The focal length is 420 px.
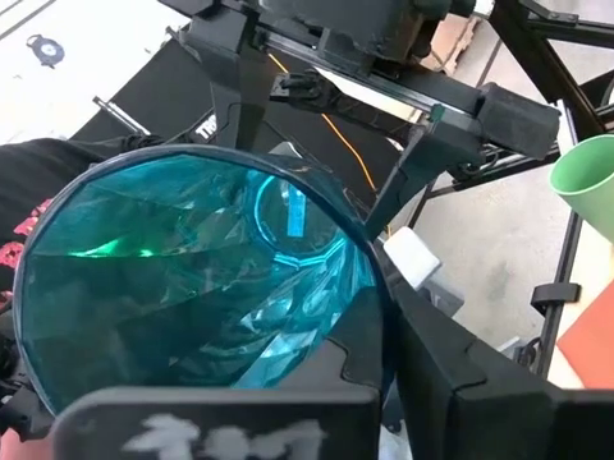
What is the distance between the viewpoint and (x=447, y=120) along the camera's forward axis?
0.541 feet

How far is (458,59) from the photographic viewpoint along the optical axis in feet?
12.989

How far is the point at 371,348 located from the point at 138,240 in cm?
10.2

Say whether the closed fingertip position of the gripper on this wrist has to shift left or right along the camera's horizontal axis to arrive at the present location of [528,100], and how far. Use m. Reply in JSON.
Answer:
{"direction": "right", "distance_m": 0.068}

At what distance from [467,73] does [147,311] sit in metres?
3.958

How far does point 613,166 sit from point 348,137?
2427mm

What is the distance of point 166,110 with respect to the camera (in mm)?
2390

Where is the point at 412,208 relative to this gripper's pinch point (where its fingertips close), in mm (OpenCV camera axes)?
(738, -170, 2802)

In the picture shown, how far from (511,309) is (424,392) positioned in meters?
1.757

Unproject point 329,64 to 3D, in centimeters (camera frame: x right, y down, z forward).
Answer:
(1.1, -7.6, 18.9)

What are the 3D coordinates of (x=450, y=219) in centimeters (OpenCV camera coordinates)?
(86.3, -6.5, 241.1)

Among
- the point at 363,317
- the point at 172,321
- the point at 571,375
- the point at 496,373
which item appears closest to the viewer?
the point at 496,373

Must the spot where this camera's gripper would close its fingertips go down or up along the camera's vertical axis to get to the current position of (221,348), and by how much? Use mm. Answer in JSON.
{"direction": "down", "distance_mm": 24}

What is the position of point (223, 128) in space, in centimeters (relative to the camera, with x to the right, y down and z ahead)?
(-4.0, -4.9, 20.4)

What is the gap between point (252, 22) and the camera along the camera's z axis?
188 millimetres

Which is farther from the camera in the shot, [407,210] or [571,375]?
[407,210]

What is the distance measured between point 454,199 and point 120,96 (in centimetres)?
201.5

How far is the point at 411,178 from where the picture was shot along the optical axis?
0.608 feet

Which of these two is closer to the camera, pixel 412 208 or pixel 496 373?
pixel 496 373

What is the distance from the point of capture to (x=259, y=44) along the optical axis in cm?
19.6

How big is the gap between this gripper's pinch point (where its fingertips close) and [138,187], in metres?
0.080

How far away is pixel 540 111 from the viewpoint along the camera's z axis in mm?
156

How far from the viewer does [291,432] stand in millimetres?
35

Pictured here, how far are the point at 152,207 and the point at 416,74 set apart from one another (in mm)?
124

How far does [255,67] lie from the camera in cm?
20.1

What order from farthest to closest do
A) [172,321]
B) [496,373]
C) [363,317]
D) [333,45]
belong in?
[333,45]
[172,321]
[363,317]
[496,373]

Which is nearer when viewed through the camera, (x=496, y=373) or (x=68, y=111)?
(x=496, y=373)
